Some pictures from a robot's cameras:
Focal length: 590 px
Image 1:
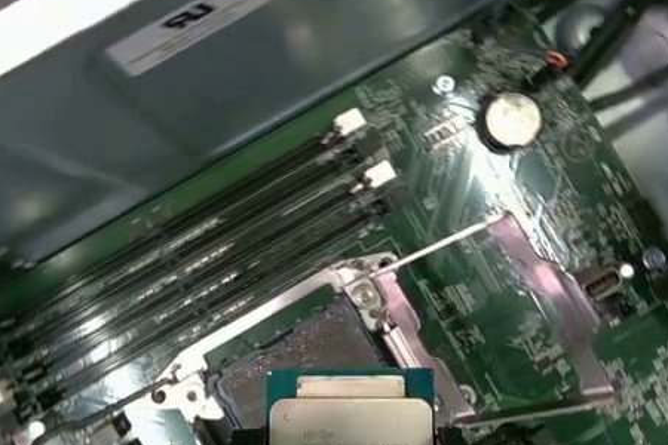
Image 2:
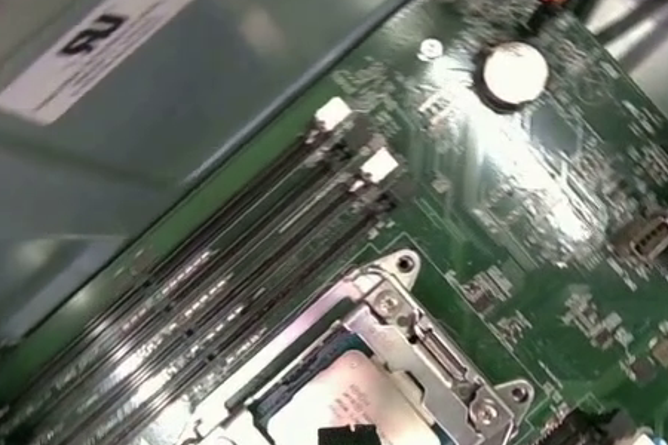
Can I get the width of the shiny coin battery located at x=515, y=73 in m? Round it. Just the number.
0.02
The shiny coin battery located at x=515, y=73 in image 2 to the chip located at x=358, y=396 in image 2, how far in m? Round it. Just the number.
0.11
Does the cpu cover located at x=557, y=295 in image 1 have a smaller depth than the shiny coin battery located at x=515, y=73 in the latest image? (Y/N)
N.
